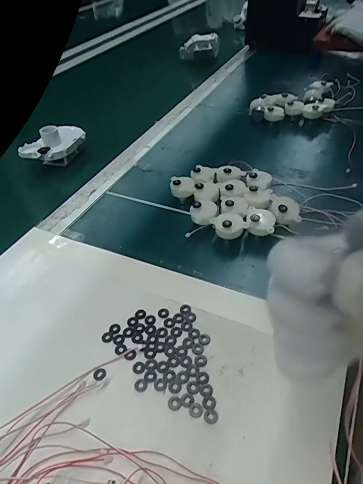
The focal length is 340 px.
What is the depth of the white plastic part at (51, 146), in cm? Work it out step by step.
Endpoints: (18, 147), (77, 153)
Physical size ≈ 9.4 cm
Size in the image = √((77 - 18)² + (153 - 147)²) = 59 px
Depth = focal length · physical size / size in the image = 340 · 9.4 / 59 = 54.2 cm
